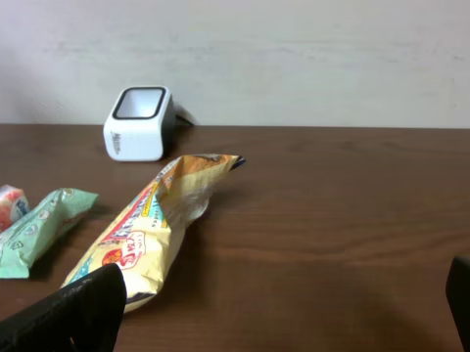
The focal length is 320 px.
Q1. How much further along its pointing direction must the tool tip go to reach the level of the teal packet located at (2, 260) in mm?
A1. 154 mm

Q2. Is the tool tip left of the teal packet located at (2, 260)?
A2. Nope

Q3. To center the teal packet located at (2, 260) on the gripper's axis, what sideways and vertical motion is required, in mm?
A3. 253 mm to the left and 119 mm down

